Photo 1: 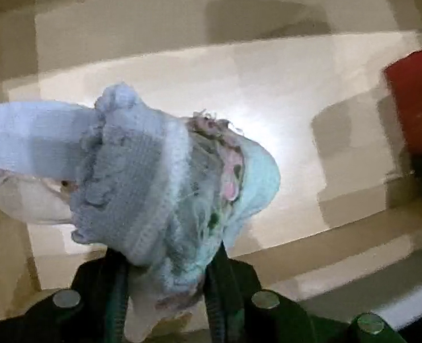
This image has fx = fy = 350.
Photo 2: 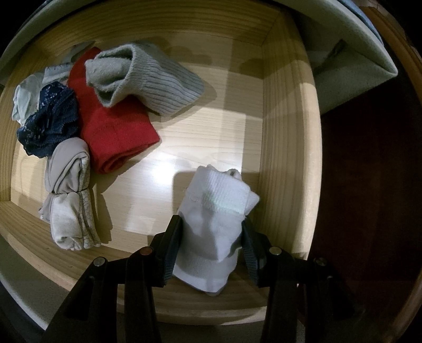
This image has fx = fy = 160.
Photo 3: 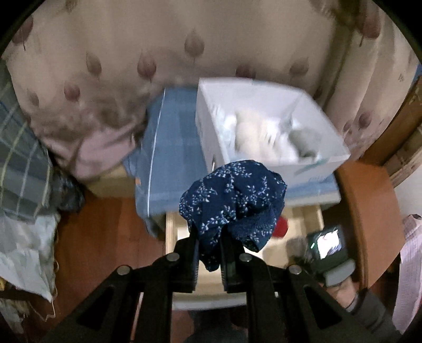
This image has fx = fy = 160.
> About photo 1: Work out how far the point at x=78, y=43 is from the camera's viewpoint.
~23 cm
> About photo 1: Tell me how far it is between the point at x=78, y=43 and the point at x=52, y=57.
~2 cm
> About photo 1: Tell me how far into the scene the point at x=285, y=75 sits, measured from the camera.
~27 cm
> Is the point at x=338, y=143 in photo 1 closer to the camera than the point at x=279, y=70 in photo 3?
yep
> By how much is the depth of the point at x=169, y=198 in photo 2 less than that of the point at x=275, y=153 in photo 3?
17 cm
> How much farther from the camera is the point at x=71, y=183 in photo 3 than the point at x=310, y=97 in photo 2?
52 cm
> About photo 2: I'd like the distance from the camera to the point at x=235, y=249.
~10 cm
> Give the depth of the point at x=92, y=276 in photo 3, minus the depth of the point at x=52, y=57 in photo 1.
34 cm
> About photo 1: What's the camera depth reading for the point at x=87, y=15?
~24 cm
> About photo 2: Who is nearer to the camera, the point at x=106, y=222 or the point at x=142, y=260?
the point at x=142, y=260
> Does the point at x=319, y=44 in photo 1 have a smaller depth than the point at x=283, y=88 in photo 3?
yep
